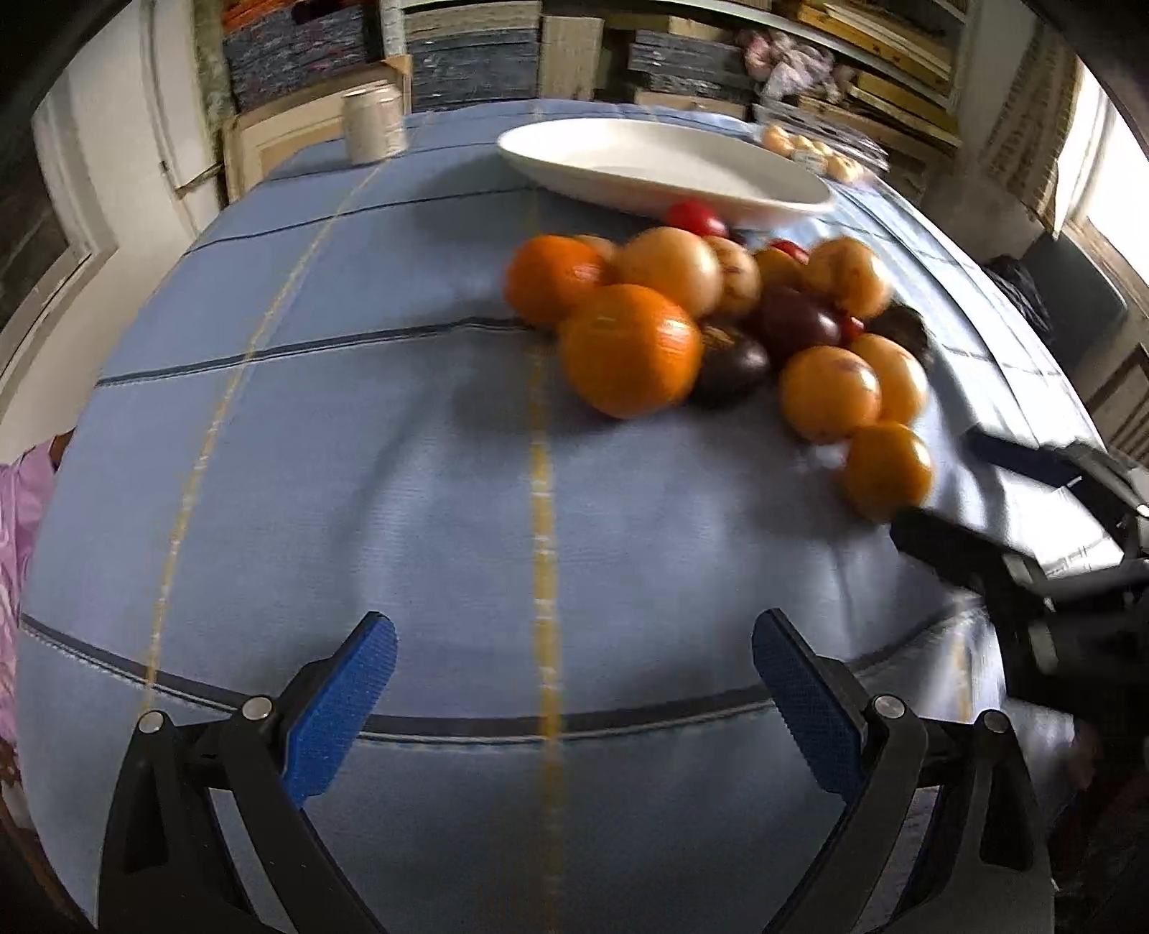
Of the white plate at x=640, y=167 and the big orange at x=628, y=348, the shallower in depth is the big orange.
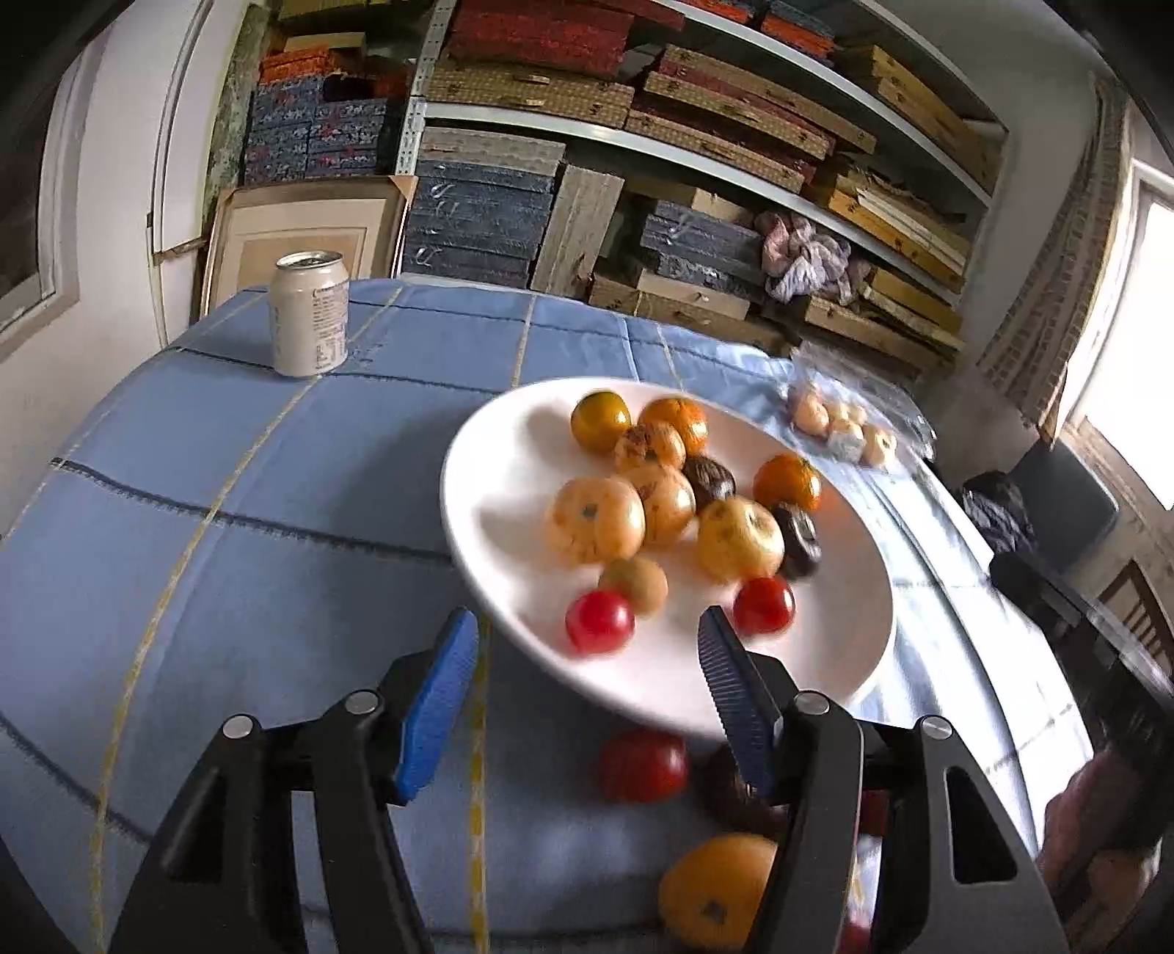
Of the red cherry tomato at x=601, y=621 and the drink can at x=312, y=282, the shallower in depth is the red cherry tomato.
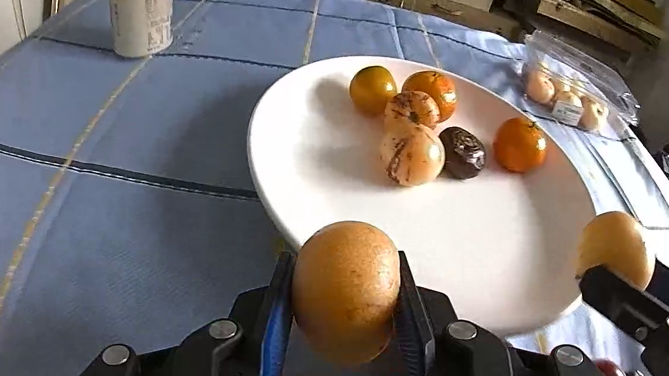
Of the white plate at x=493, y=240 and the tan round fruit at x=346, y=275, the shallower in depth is the tan round fruit.
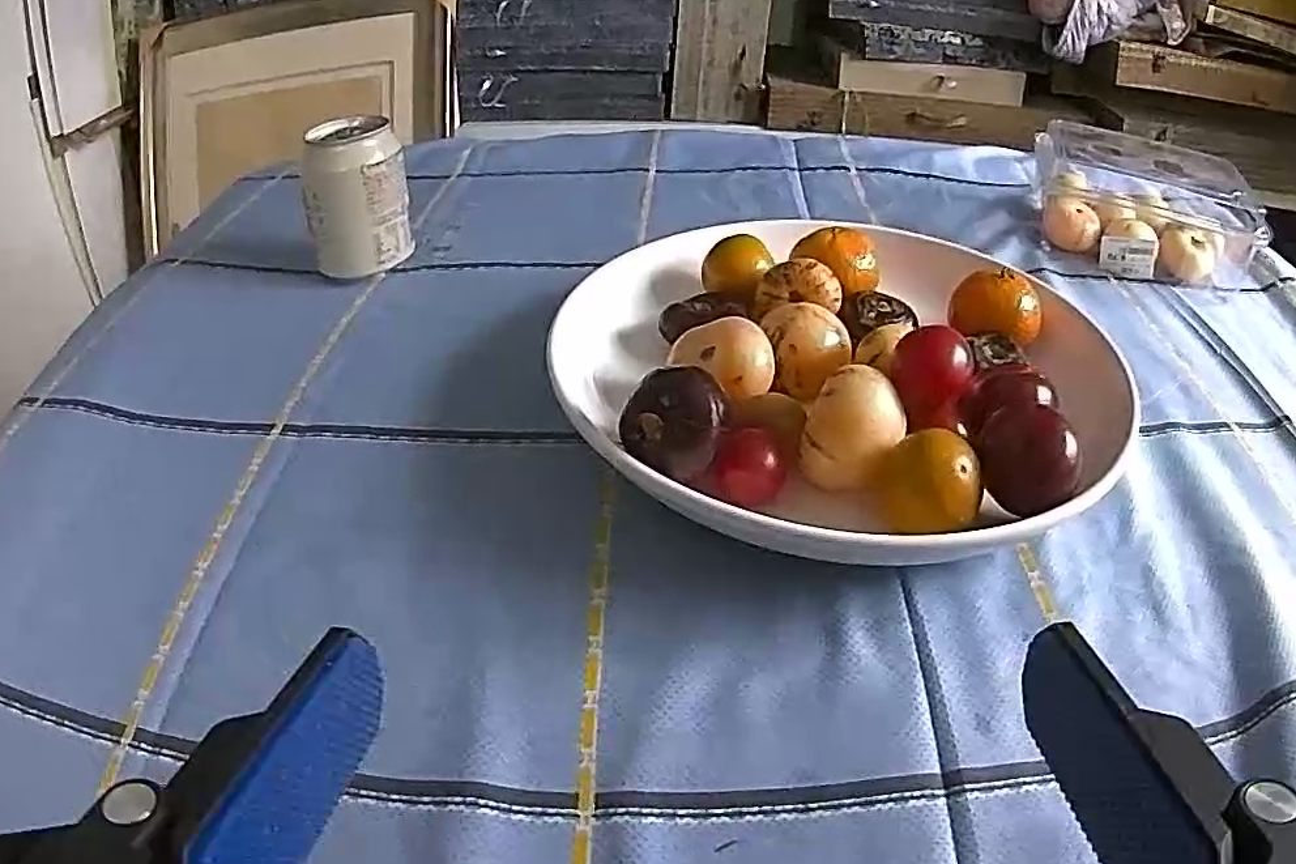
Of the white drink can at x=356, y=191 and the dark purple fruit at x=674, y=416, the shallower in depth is the dark purple fruit.
